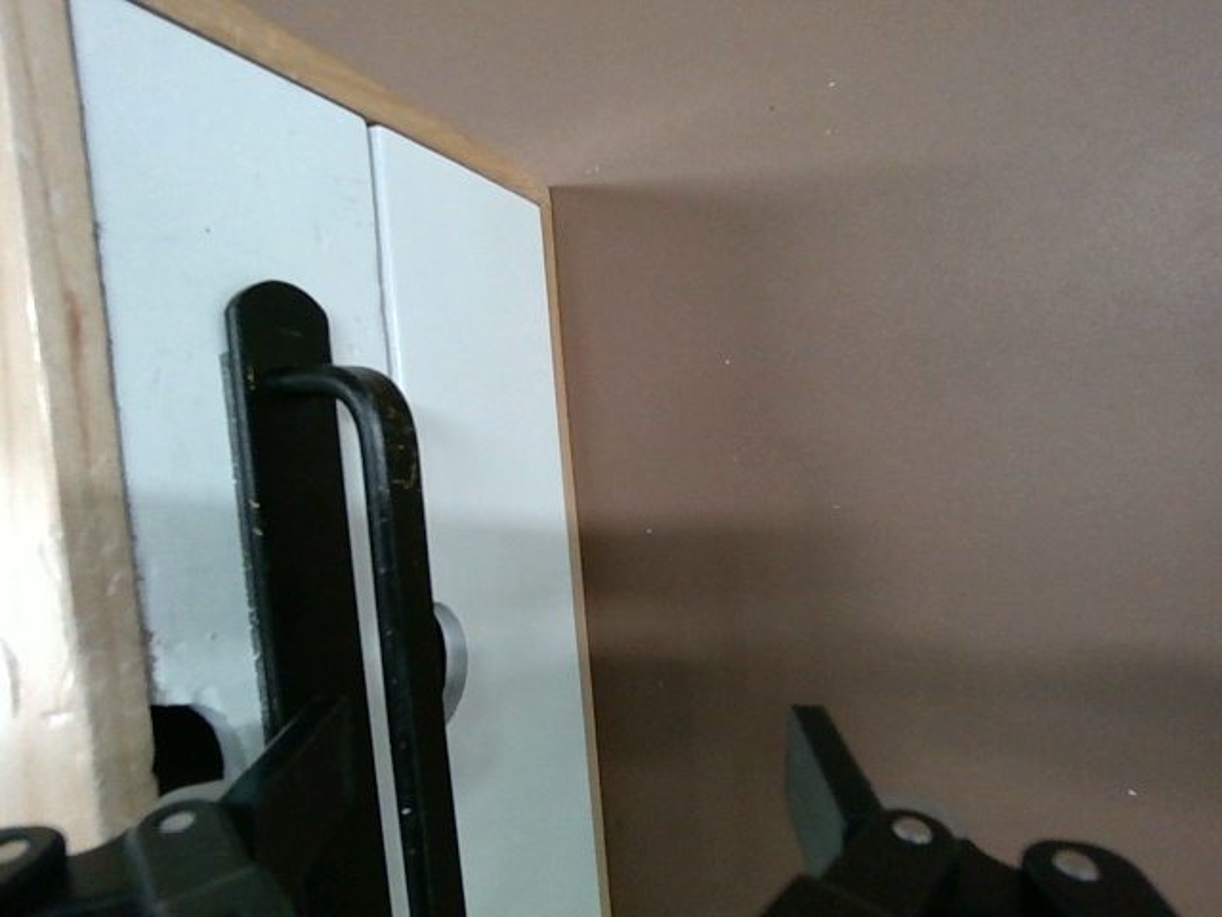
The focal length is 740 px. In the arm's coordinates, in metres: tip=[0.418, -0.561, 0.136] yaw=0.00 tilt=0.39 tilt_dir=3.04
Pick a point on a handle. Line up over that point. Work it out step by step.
Handle: pixel (392, 631)
Going straight down, the gripper lands at: (727, 600)
Error right in the picture ≈ -0.036 m
Error up in the picture ≈ 0.027 m (measured in the arm's xy plane; from this camera angle, the point appears below the landing spot)
Picture right, in the arm's axes = (cos(yaw), sin(yaw)) = (cos(0.00), sin(0.00)) = (1.000, 0.000)
Picture up, in the arm's axes = (-sin(yaw), cos(yaw)) = (0.000, 1.000)
Move = error right × picture right + error up × picture up = -0.036 × (1.000, 0.000) + 0.027 × (0.000, 1.000) = (-0.036, 0.027) m
Goal = tip + move = (0.418, -0.561) + (-0.036, 0.027) = (0.382, -0.534) m
Length of the move = √((-0.036)² + 0.027²) = 0.045 m
Lined up to begin with (within 0.02 m)? 0.045 ≥ 0.02, so no
